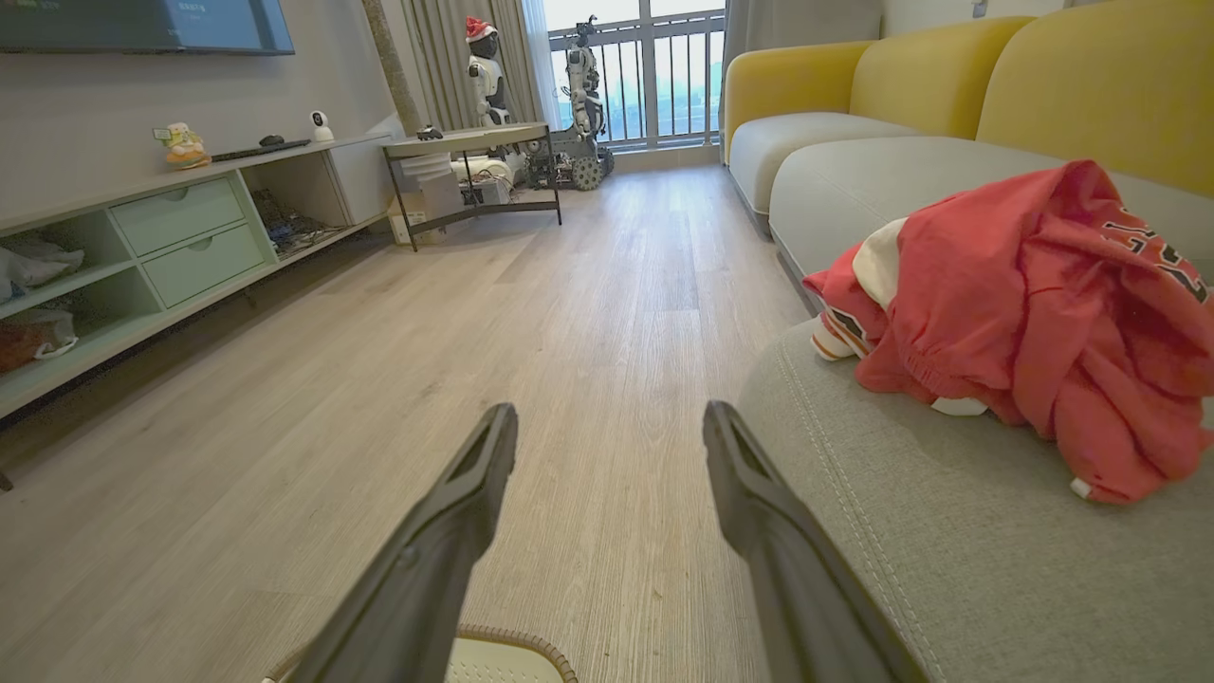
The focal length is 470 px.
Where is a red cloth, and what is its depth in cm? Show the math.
Position in the image: (1047, 321)
Edges: (957, 195), (1123, 502)
Apparent size = sqrt((1123 - 957)**2 + (502 - 195)**2) = 349 px
Real size ~ 17.8 cm
Depth = focal length * real size / apparent size = 470 * 17.8 / 349 = 24.0 cm
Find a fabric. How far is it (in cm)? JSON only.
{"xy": [773, 136], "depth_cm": 176.6}
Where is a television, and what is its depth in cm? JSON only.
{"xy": [238, 27], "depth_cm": 189.2}
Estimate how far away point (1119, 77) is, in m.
0.898
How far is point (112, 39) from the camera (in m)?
1.435
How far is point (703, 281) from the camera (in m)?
1.496
